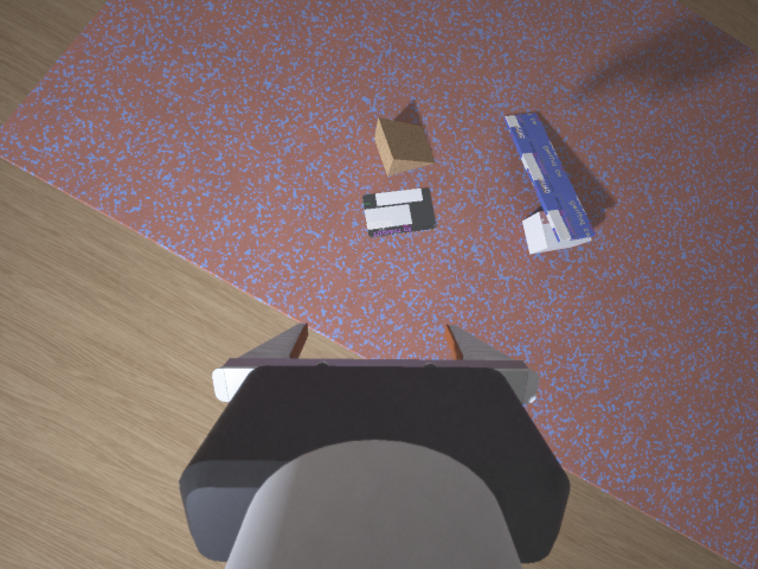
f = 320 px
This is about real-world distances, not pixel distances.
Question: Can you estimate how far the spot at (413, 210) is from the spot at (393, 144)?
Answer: ~8.0cm

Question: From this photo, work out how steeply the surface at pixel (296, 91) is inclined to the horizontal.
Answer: ~0°

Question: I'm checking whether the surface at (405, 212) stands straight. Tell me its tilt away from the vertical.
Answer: ~90°

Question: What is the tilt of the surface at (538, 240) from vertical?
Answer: ~0°

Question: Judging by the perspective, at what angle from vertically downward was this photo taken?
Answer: ~9°

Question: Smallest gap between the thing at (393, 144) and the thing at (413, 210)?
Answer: ~2.1cm

